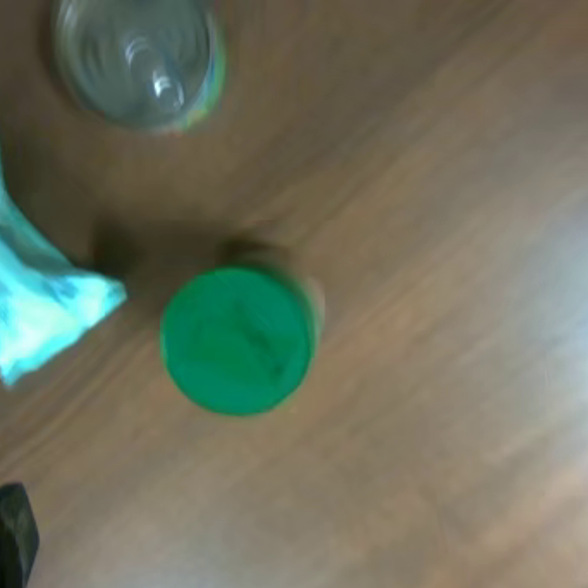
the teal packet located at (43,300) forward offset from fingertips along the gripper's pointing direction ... 0.191 metres
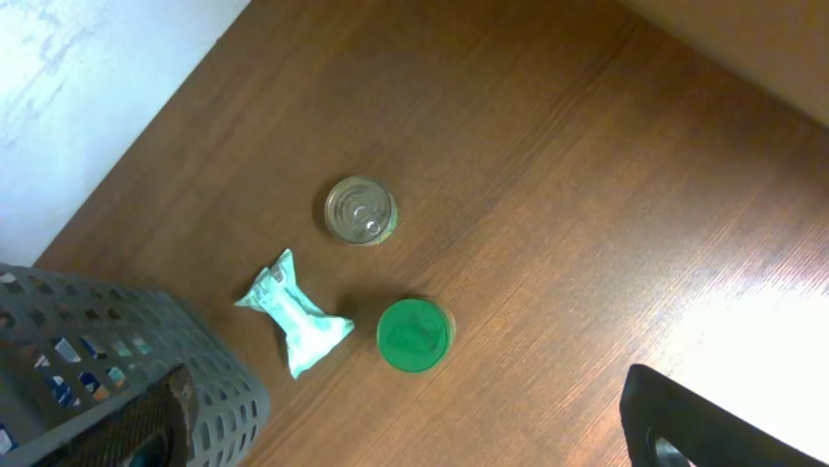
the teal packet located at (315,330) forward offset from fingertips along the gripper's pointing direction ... 0.287 metres
